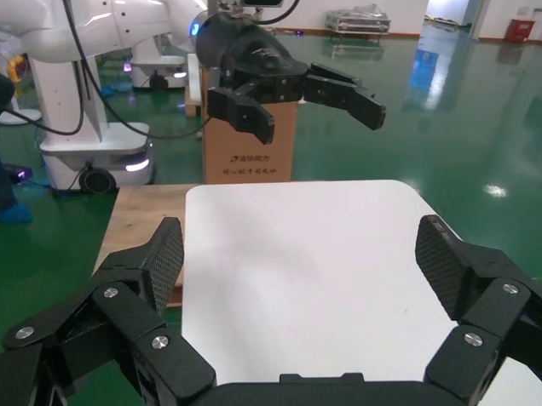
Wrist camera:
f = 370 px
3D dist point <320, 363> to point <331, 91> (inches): 15.4
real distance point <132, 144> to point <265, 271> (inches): 77.5
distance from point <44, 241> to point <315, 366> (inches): 78.6
